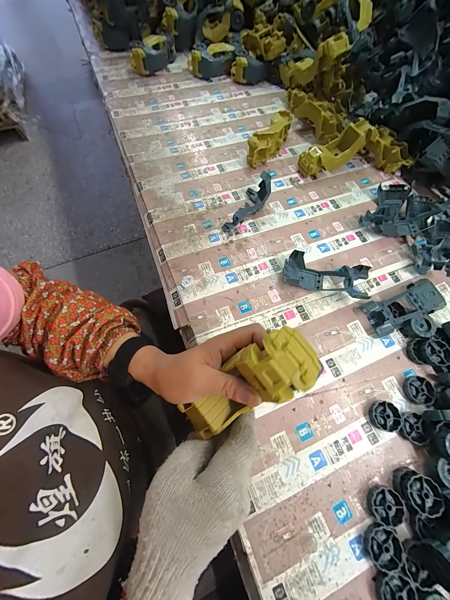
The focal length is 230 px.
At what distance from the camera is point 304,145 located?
586 mm

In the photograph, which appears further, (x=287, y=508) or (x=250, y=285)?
(x=250, y=285)

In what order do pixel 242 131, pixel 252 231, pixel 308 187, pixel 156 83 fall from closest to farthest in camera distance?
pixel 252 231, pixel 308 187, pixel 242 131, pixel 156 83

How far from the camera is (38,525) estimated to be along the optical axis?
183 mm

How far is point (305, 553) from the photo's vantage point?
0.27 metres

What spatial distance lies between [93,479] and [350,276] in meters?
0.43

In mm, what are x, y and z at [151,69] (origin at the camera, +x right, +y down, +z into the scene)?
(-230, -724, 718)

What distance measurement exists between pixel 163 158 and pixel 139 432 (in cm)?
58.0

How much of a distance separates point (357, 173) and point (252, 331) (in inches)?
20.81

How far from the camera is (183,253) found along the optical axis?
0.43 m

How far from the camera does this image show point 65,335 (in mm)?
267

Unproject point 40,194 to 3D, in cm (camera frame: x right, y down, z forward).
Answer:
(-126.5, -72.4, 156.4)

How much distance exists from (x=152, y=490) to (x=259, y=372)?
5.31 inches

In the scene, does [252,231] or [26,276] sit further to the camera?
[252,231]

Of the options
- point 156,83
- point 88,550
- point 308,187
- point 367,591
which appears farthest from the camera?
point 156,83

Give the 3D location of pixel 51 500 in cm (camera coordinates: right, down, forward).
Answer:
(-15.3, 17.6, 20.1)

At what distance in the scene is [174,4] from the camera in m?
0.71

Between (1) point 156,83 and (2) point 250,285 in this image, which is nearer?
(2) point 250,285

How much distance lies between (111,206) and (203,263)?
1381 mm

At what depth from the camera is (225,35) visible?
749mm

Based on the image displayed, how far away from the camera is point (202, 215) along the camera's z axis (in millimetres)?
475

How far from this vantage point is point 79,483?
0.734 ft

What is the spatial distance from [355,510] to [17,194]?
7.365 feet
